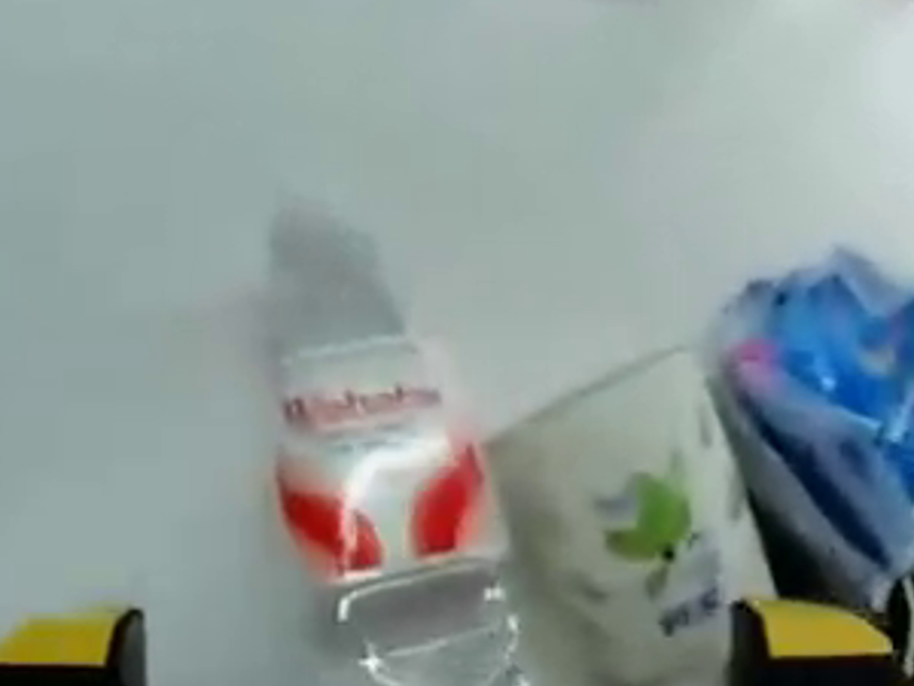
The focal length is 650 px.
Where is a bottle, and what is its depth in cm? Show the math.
Pixel: (388, 495)
Edge pixels: (287, 533), (494, 495)
Size in the image = sqrt((494 - 287)^2 + (533 - 495)^2) = 210 px
True size ≈ 4.6 cm
Depth = focal length * true size / size in the image = 650 * 4.6 / 210 = 14.2 cm
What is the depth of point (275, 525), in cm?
18.0
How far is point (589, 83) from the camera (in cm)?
33.6
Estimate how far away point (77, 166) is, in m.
0.224
